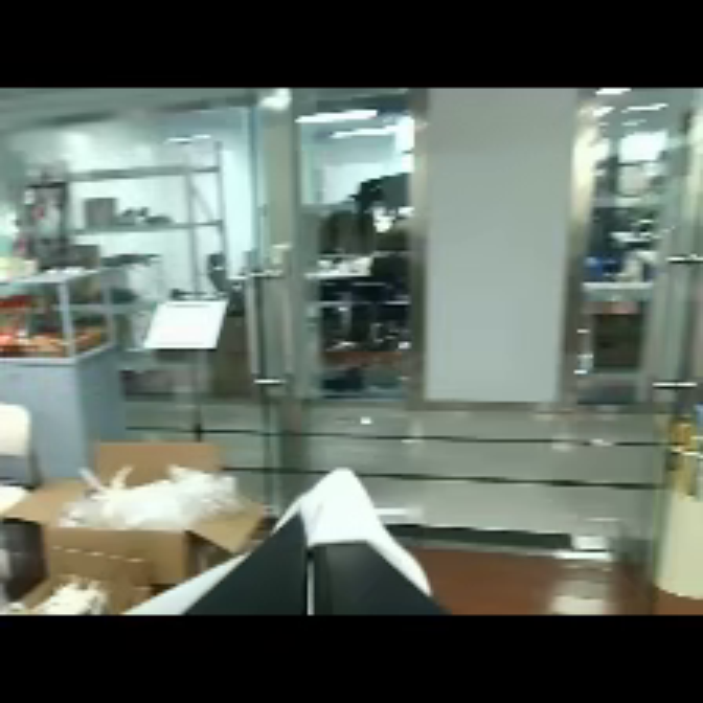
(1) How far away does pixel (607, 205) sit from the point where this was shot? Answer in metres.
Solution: About 2.809 metres.
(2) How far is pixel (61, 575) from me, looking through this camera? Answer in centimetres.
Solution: Estimated at 239.5 centimetres.
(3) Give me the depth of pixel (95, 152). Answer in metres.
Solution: That's 3.052 metres.
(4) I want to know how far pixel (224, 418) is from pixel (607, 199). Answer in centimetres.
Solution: It's about 182.4 centimetres.
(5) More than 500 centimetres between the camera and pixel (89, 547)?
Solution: no
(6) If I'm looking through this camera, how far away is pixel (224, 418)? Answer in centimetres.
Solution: It's 325.3 centimetres away.
